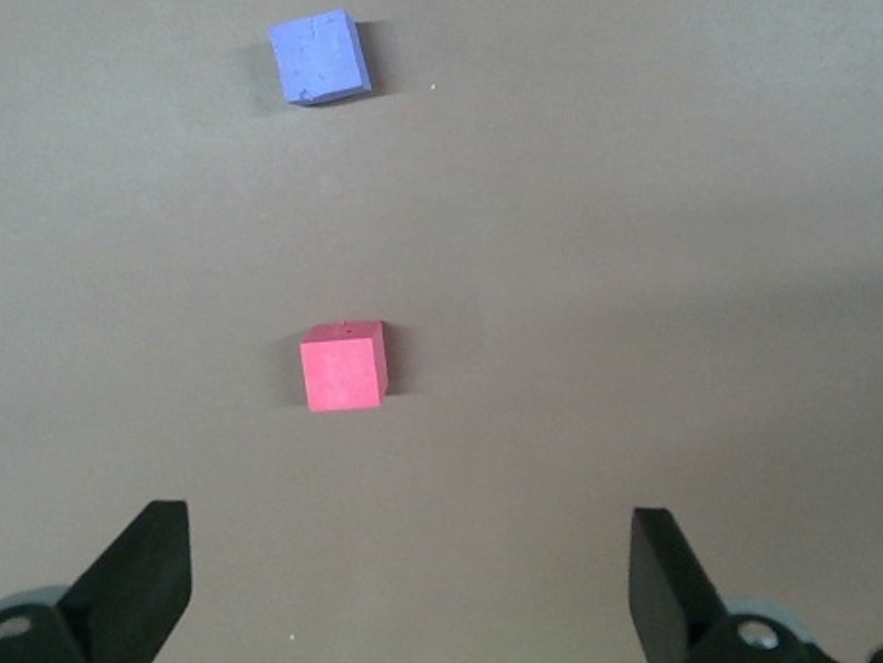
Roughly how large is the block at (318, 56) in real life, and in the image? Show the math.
Physical size ≈ 6.2 cm
Edges: (309, 18), (330, 99)
Apparent size = sqrt((330 - 309)^2 + (99 - 18)^2) = 84 px
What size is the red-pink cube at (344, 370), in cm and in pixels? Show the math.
Physical size ≈ 7.4 cm
Edges: (339, 322), (349, 409)
Apparent size = sqrt((349 - 339)^2 + (409 - 322)^2) = 88 px
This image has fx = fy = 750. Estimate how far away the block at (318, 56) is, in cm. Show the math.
Distance = focal length * physical size / apparent size = 750 * 6.2 / 84 = 55.4 cm
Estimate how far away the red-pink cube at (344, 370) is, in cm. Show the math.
Distance = focal length * physical size / apparent size = 750 * 7.4 / 88 = 63.1 cm
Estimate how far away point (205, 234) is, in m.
0.658
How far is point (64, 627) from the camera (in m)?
0.110
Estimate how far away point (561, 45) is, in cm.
62.6
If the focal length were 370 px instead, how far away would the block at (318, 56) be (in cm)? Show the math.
Distance = focal length * physical size / apparent size = 370 * 6.2 / 84 = 27.3 cm
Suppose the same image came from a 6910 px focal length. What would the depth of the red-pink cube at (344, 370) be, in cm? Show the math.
Distance = focal length * physical size / apparent size = 6910 * 7.4 / 88 = 581.1 cm
